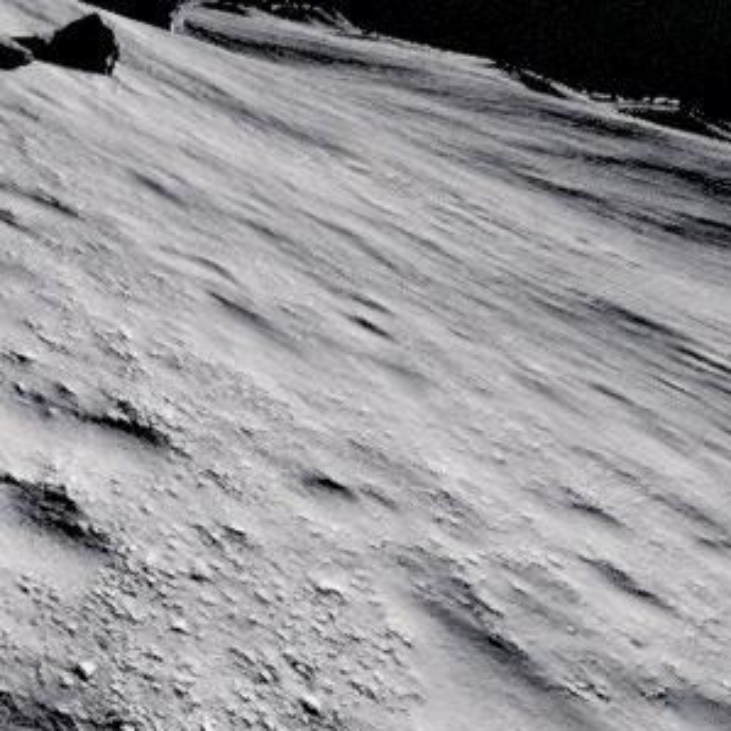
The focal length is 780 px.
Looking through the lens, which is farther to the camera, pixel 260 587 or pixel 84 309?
pixel 84 309

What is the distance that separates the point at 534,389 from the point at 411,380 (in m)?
2.40

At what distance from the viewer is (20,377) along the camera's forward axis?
4472 mm

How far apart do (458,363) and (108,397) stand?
17.5 ft

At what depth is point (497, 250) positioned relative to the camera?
2035 centimetres

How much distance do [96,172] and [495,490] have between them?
662 cm

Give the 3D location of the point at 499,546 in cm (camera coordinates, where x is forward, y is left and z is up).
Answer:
(561, -89, -122)

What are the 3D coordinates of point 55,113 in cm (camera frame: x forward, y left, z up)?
(1183, 500, 407)

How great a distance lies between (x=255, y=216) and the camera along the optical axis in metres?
11.8

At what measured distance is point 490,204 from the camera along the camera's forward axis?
28.5 meters

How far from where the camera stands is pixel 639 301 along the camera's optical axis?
21122mm

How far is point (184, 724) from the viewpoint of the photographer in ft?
9.67

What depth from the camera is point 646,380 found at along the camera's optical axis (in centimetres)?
1334

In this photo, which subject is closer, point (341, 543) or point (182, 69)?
point (341, 543)

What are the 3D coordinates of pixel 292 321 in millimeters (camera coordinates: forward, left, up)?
(7982, 779, 473)

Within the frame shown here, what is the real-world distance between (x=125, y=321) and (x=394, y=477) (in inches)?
93.5

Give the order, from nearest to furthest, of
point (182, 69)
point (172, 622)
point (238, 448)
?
point (172, 622)
point (238, 448)
point (182, 69)

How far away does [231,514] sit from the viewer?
4.33 meters

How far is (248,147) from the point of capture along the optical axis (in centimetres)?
1860

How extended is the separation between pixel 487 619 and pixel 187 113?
17.4 metres

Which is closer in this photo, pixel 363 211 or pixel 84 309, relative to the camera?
pixel 84 309

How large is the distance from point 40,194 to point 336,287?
387 centimetres

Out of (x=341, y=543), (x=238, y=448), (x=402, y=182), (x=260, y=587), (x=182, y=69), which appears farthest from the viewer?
(x=182, y=69)
